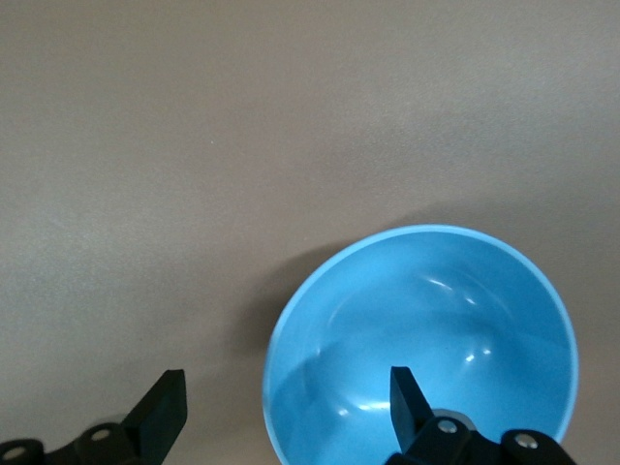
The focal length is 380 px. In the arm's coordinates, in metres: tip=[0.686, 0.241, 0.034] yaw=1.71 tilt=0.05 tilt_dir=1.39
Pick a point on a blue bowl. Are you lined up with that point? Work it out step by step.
Blue bowl: at (444, 302)
Spot straight below the gripper: (289, 378)
Offset right in the image ≈ 0.078 m
Offset up in the image ≈ 0.025 m
Image right, in the arm's axes = (cos(yaw), sin(yaw)) = (cos(1.71), sin(1.71)) = (-0.139, 0.990)
Image up, in the arm's axes = (-sin(yaw), cos(yaw)) = (-0.990, -0.139)
Move = offset right * image right + offset up * image up = 0.078 * (-0.139, 0.990) + 0.025 * (-0.990, -0.139) = (-0.036, 0.074) m
Goal = tip + move = (0.686, 0.241) + (-0.036, 0.074) = (0.650, 0.315) m
Length of the move = sqrt((-0.036)^2 + 0.074^2) = 0.082 m
Lined up (within 0.02 m)? 0.082 >= 0.02, so no
